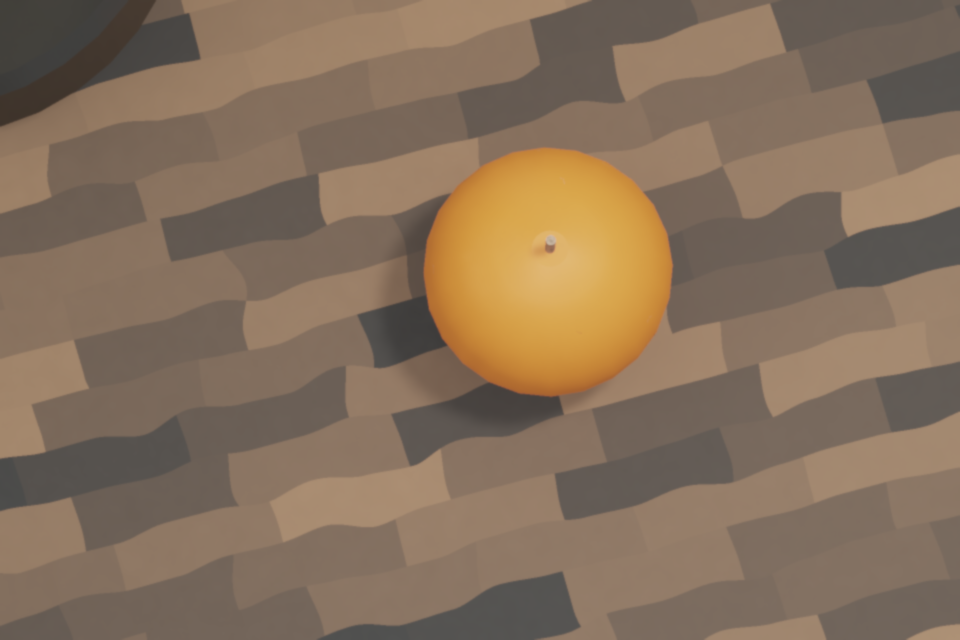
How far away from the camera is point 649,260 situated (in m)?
0.804

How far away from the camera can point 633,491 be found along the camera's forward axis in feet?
2.761

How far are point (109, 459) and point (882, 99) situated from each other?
0.223 m

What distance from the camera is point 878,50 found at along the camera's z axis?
0.863 meters

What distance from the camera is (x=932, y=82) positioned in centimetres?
86.1

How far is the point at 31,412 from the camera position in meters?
0.845

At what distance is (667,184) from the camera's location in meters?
0.856

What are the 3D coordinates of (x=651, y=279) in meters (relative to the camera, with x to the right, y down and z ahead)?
(0.042, -0.010, 0.804)

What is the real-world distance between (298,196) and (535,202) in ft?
0.276

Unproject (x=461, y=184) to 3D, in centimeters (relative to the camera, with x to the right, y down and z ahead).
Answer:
(-0.5, -3.4, 81.7)

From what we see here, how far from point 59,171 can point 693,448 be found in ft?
0.594

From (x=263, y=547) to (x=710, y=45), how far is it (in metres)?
0.177

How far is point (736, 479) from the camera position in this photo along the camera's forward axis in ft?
2.763

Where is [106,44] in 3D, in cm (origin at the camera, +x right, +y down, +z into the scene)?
(-9.6, -7.1, 84.3)

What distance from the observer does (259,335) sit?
0.849 m

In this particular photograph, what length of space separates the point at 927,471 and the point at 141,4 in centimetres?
23.7

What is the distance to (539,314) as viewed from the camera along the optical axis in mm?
795

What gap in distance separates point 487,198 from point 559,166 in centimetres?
2.0
